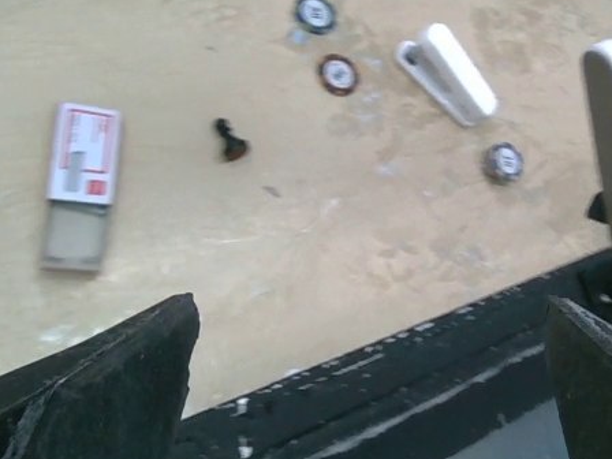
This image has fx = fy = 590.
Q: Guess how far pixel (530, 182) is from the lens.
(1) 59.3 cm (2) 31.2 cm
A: (1) 59.3 cm
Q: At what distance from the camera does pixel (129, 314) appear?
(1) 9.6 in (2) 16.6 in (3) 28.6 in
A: (2) 16.6 in
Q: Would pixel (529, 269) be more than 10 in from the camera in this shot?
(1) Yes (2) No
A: (1) Yes
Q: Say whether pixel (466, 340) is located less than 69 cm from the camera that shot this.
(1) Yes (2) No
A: (1) Yes
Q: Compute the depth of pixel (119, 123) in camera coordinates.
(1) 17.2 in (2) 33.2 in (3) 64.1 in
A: (1) 17.2 in
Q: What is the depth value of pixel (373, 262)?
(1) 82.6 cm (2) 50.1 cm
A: (2) 50.1 cm
